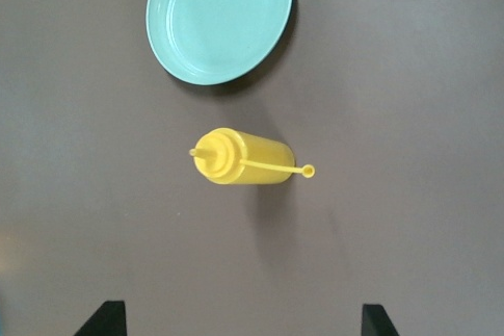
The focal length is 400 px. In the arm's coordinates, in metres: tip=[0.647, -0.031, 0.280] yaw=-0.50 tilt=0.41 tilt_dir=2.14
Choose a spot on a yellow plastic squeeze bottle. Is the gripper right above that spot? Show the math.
Yellow plastic squeeze bottle: pixel (231, 156)
Spot straight below the gripper: (357, 240)
Offset right in the image ~ -0.075 m
Offset up in the image ~ 0.080 m
Image right, in the arm's axes = (cos(yaw), sin(yaw)) = (cos(-0.50), sin(-0.50)) = (0.878, -0.479)
Image up, in the arm's axes = (-sin(yaw), cos(yaw)) = (0.479, 0.878)
Move = offset right * image right + offset up * image up = -0.075 * (0.878, -0.479) + 0.080 * (0.479, 0.878) = (-0.028, 0.106) m
Goal = tip + move = (0.647, -0.031) + (-0.028, 0.106) = (0.619, 0.075) m
Length of the move = sqrt((-0.028)**2 + 0.106**2) = 0.110 m
Lined up (within 0.02 m)? 0.110 >= 0.02, so no
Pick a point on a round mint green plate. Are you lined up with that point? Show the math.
Round mint green plate: pixel (219, 3)
Spot straight below the gripper: (357, 240)
Offset right in the image ~ -0.162 m
Offset up in the image ~ 0.290 m
Image right, in the arm's axes = (cos(yaw), sin(yaw)) = (cos(-0.50), sin(-0.50)) = (0.878, -0.479)
Image up, in the arm's axes = (-sin(yaw), cos(yaw)) = (0.479, 0.878)
Move = offset right * image right + offset up * image up = -0.162 * (0.878, -0.479) + 0.290 * (0.479, 0.878) = (-0.003, 0.332) m
Goal = tip + move = (0.647, -0.031) + (-0.003, 0.332) = (0.644, 0.301) m
Length of the move = sqrt((-0.003)**2 + 0.332**2) = 0.332 m
Lined up (within 0.02 m)? 0.332 >= 0.02, so no
